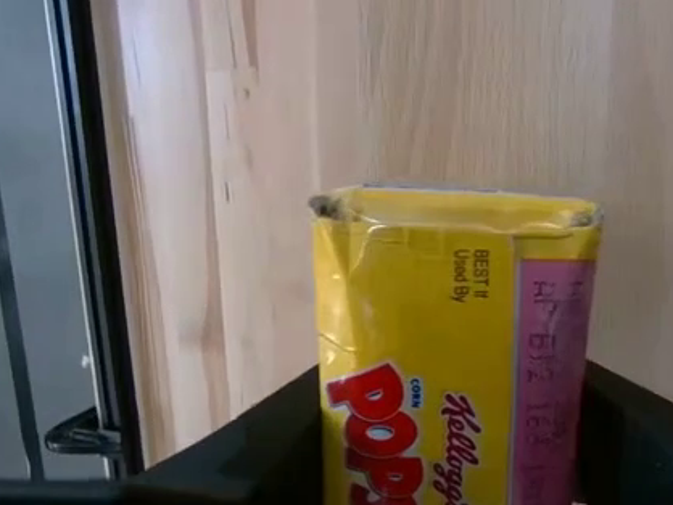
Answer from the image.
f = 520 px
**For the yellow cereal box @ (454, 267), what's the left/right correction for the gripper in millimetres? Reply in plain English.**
4 mm to the left, approximately.

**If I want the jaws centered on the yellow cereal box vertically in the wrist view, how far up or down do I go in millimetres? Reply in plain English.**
Moving 33 mm up aligns it.

